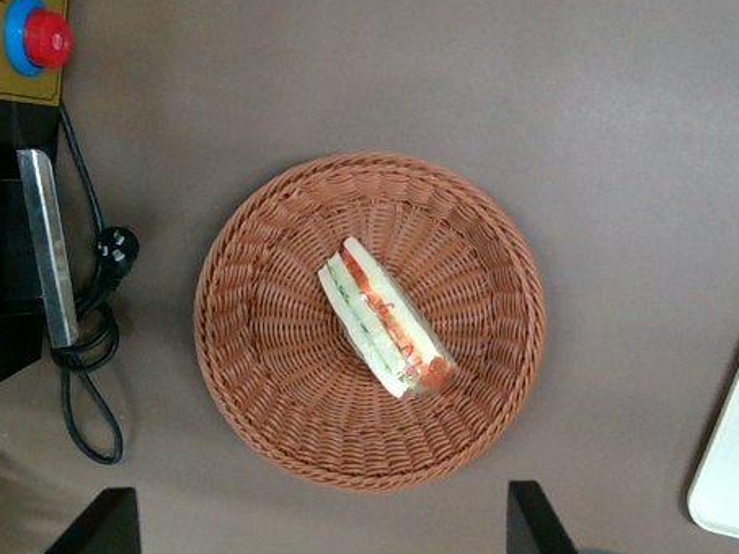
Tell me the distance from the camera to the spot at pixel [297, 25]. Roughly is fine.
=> 54 centimetres
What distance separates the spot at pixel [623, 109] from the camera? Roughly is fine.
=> 53 centimetres
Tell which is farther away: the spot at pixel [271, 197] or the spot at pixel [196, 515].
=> the spot at pixel [196, 515]
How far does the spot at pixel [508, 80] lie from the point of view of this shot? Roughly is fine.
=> 54 centimetres
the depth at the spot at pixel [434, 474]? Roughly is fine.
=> 55 centimetres
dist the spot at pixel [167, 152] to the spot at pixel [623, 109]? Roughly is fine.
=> 40 centimetres
